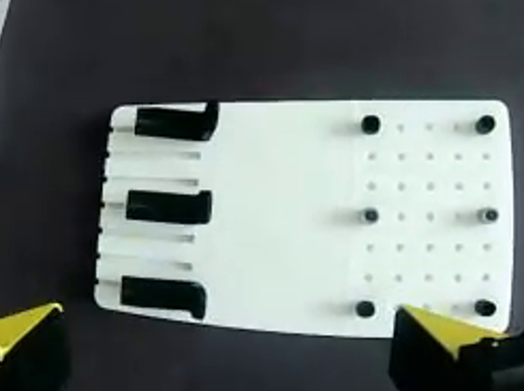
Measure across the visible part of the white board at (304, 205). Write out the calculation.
True span ≈ 15.6 cm
Endpoints: (304, 103), (304, 332)
Apparent span = 332 - 103 = 229 px
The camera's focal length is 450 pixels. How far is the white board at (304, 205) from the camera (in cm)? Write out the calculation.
Distance = focal length × true span / apparent span = 450 × 15.6 / 229 = 30.7 cm
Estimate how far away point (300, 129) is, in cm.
31.0
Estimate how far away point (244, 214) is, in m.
0.308
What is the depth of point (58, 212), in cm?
35.5
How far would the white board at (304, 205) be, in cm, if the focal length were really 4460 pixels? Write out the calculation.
Distance = focal length × true span / apparent span = 4460 × 15.6 / 229 = 303.8 cm
